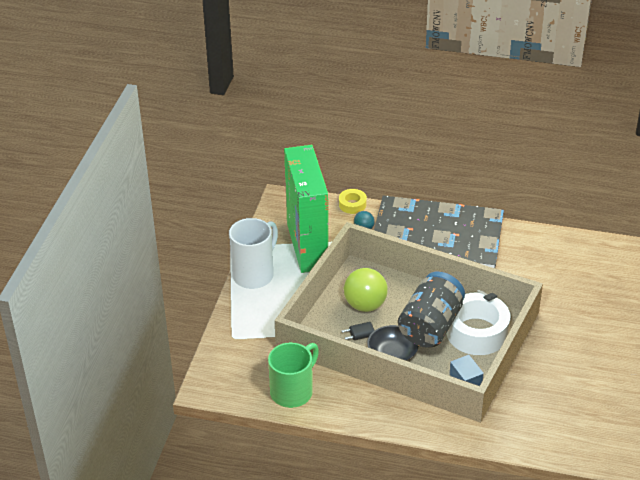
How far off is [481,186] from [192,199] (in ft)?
2.893

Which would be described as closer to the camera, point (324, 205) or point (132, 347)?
point (324, 205)

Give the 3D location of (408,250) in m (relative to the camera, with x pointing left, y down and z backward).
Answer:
(-0.169, 0.020, -2.523)

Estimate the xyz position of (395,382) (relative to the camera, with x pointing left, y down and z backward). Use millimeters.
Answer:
(-132, 250, -2322)

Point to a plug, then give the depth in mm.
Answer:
[359, 331], 2422 mm

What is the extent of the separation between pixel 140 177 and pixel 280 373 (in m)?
0.731

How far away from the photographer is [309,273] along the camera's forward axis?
2.461 m

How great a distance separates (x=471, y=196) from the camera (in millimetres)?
4011

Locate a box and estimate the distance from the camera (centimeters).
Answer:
[306,205], 246.1 centimeters

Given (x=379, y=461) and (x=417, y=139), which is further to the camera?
(x=417, y=139)

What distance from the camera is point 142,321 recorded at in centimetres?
297.5

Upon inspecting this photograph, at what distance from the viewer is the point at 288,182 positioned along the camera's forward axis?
2564 mm

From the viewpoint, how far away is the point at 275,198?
2.745 m

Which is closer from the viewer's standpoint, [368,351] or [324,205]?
[368,351]

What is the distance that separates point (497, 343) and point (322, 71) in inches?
89.80

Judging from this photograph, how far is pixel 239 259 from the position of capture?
2498mm

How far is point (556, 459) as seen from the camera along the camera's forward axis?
7.292 feet

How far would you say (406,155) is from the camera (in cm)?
416.6

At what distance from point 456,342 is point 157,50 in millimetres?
2517
